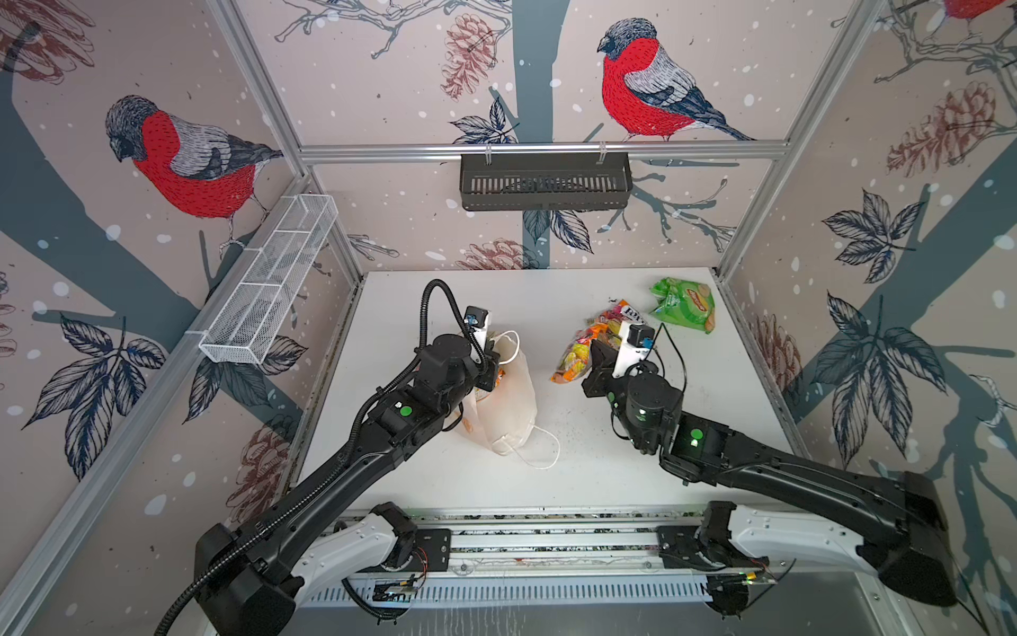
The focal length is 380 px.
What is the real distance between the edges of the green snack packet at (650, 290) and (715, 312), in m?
0.181
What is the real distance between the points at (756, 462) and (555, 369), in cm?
35.4
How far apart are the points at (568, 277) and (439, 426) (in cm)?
79.6
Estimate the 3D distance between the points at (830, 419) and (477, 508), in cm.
78.6
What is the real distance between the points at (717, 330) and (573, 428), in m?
0.516
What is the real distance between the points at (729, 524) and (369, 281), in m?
1.107
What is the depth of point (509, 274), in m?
1.249
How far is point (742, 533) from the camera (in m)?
0.608
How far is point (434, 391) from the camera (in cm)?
54.1
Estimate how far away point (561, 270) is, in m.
1.252
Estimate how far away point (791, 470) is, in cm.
47.4
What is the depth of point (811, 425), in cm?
90.1
